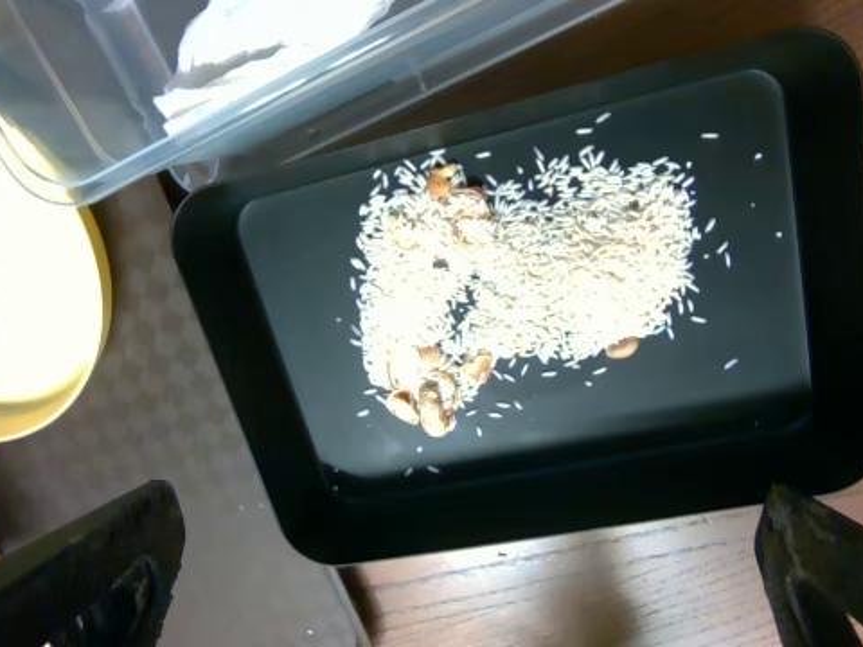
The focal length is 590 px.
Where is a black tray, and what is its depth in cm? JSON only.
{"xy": [666, 443], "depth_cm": 29.0}
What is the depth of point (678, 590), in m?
0.32
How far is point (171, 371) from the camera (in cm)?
30.6
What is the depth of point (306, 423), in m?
0.31
